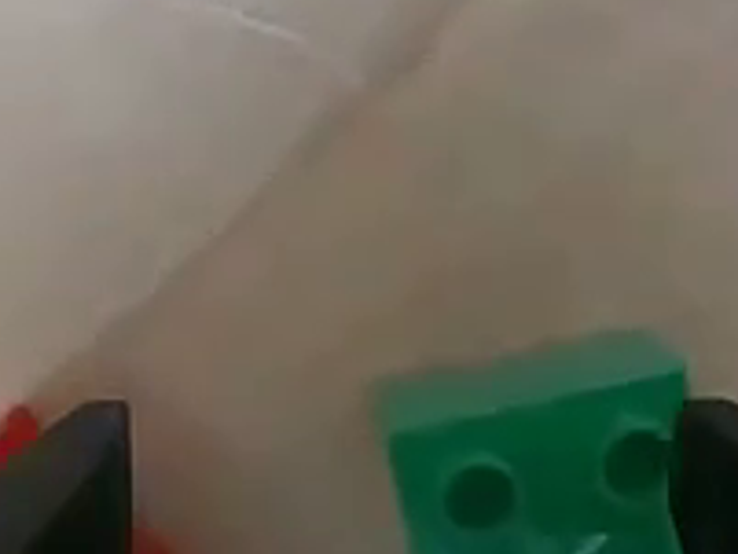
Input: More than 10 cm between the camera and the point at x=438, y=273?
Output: Yes
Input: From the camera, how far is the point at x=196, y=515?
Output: 14.5 cm
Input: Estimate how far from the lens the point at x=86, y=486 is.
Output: 9.1 cm
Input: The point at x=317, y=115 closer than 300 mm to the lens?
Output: Yes
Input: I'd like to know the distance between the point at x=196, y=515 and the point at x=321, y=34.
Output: 6.0 cm
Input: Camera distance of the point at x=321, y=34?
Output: 13.6 cm
